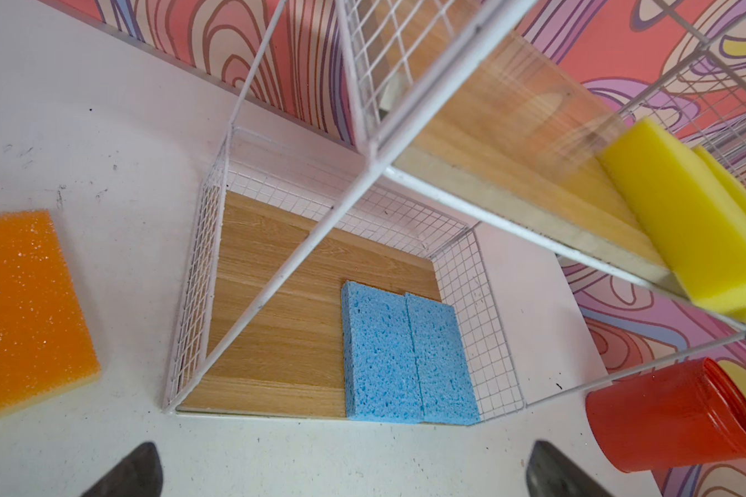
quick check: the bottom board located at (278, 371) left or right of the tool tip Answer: left
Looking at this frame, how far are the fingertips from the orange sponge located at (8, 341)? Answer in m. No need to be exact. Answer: 0.22 metres
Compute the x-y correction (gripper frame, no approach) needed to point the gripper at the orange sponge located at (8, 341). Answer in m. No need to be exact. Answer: left 0.19 metres and down 0.05 metres
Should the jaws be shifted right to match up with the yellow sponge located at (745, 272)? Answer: yes
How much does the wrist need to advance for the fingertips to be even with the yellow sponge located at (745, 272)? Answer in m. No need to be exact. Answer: 0.06 metres
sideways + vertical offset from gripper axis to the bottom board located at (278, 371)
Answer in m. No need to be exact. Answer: left 0.05 metres and down 0.13 metres
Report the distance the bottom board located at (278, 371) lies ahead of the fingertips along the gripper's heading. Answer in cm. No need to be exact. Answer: 17 centimetres
